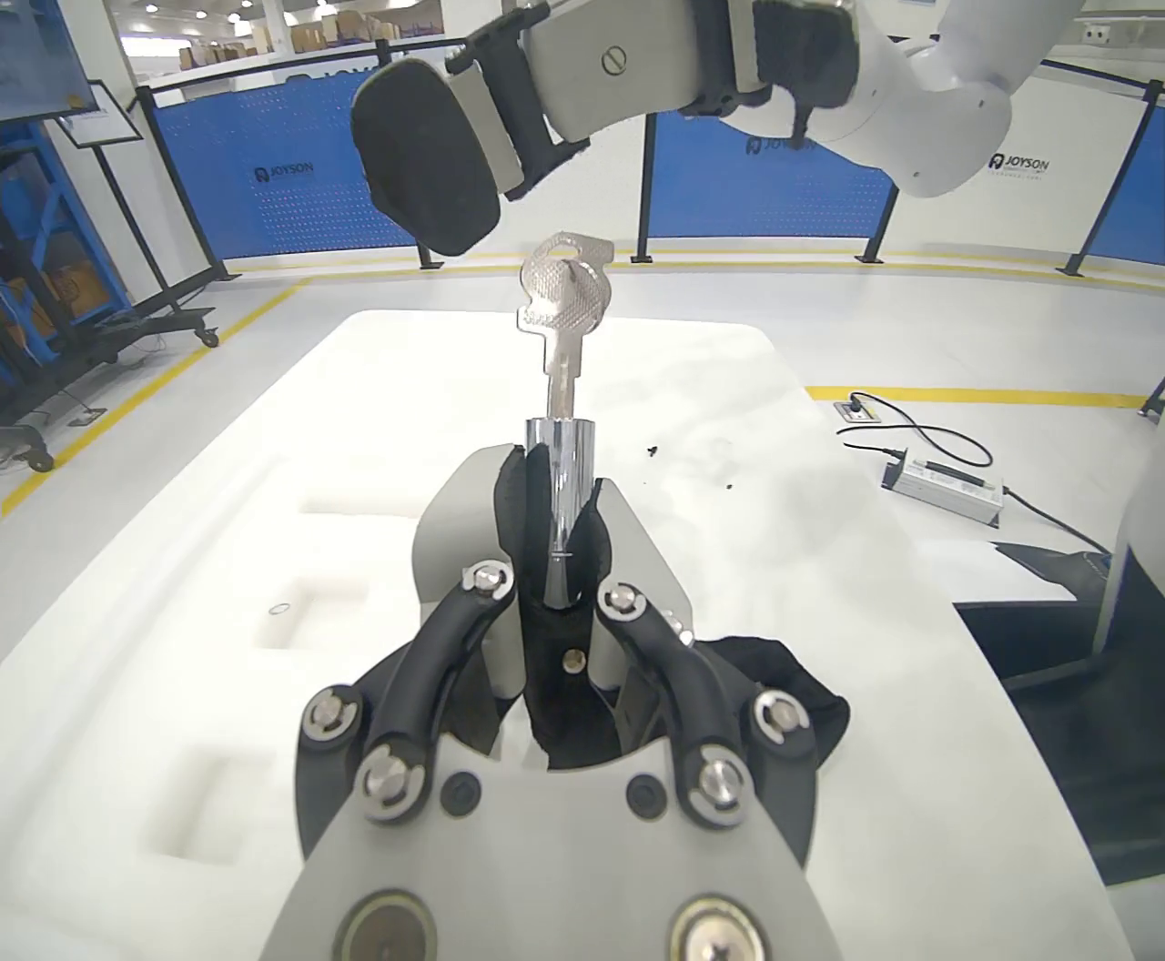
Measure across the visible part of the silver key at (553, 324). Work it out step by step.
Physical size ≈ 2.2 cm
Opposite edges: (517, 322), (595, 328)
Size in the image = √((595 − 517)² + (328 − 322)²) = 78 px
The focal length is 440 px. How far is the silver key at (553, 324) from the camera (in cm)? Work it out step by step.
Distance = focal length × physical size ÷ size in the image = 440 × 2.2 ÷ 78 = 12.4 cm
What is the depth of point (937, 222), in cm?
256.3
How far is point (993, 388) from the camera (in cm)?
156.8
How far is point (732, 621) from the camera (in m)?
0.267
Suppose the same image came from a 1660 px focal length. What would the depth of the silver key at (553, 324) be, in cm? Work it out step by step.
Distance = focal length × physical size ÷ size in the image = 1660 × 2.2 ÷ 78 = 46.8 cm
